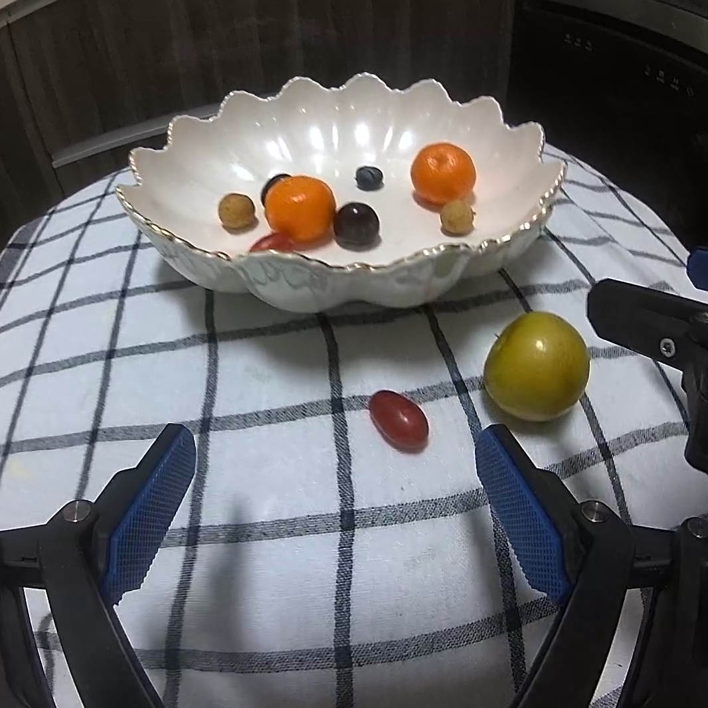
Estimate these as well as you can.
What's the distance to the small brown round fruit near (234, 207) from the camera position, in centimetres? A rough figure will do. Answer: About 25 centimetres from the camera.
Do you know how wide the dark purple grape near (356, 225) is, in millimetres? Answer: Somewhere near 27 millimetres.
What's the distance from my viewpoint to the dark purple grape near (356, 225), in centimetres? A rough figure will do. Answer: It's about 24 centimetres away.
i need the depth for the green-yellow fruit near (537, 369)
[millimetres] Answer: Somewhere near 142 millimetres.
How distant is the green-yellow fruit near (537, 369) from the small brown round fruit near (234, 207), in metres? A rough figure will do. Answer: Estimated: 0.20 metres.
